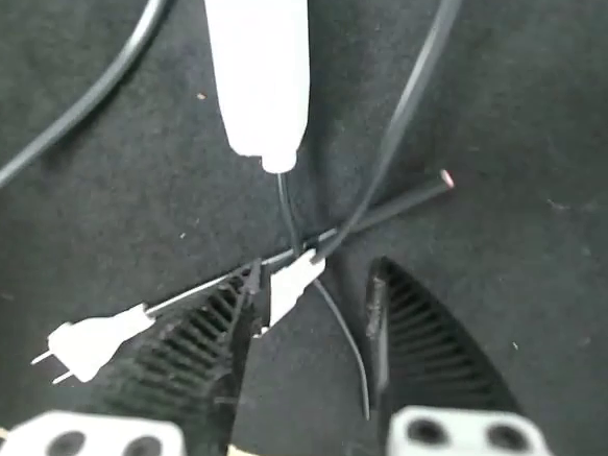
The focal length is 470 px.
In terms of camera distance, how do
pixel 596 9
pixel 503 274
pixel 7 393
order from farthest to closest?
1. pixel 7 393
2. pixel 503 274
3. pixel 596 9

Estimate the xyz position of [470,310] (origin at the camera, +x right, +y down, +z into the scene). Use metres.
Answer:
(0.064, 0.032, 0.184)

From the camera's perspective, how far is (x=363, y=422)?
21.6 cm

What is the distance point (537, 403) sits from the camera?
0.21 meters

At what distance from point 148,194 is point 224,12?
76mm

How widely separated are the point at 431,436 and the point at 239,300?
5.5 cm

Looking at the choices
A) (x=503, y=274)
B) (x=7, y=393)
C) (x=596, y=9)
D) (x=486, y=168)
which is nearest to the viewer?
(x=596, y=9)

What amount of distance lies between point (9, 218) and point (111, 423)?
0.13 m

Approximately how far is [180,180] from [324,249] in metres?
0.06

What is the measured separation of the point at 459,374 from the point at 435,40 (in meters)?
0.09

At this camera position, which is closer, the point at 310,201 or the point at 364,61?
the point at 364,61

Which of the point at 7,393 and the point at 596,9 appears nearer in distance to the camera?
the point at 596,9

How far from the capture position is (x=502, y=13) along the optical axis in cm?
13.2

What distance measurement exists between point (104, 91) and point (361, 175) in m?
0.09

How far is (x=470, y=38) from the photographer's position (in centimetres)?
13.6

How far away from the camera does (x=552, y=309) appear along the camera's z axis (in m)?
0.18

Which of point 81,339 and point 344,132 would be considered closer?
point 344,132

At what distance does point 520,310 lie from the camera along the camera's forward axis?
18.3 cm

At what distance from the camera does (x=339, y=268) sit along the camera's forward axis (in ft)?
0.58

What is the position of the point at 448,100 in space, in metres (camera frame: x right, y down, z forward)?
(0.044, -0.039, 0.145)

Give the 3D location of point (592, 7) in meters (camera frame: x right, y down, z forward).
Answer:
(0.081, -0.061, 0.131)

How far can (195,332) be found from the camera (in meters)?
0.10

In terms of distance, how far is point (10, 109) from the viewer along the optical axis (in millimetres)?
152
